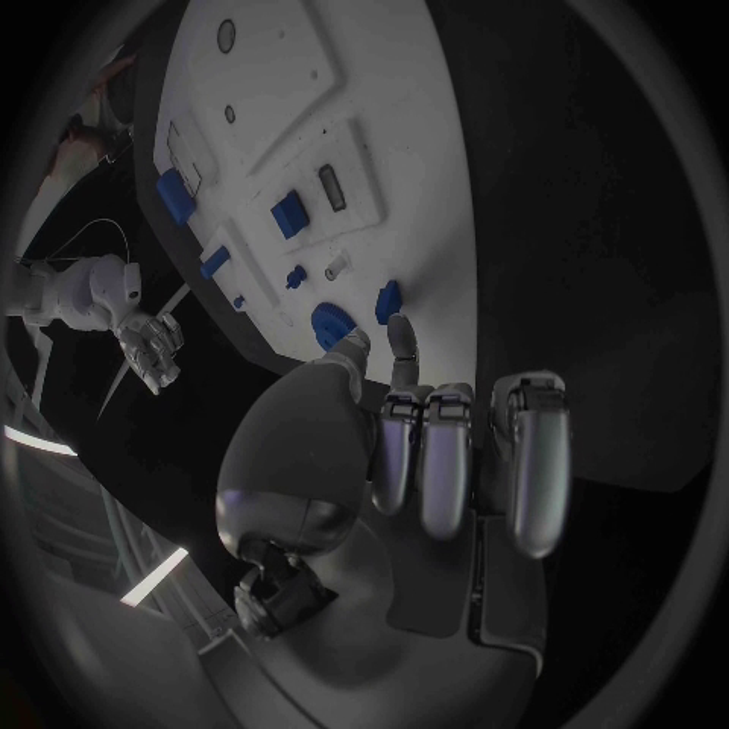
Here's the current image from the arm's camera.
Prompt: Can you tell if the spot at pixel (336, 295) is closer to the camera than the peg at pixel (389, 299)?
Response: No

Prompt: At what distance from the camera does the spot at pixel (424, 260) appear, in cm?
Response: ~12.5 centimetres

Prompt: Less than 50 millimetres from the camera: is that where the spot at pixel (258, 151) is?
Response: No

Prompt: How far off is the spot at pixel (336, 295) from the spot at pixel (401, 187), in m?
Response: ~0.114 metres

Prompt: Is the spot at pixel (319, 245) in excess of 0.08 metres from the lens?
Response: Yes

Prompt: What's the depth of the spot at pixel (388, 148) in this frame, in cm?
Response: ~8.6 centimetres

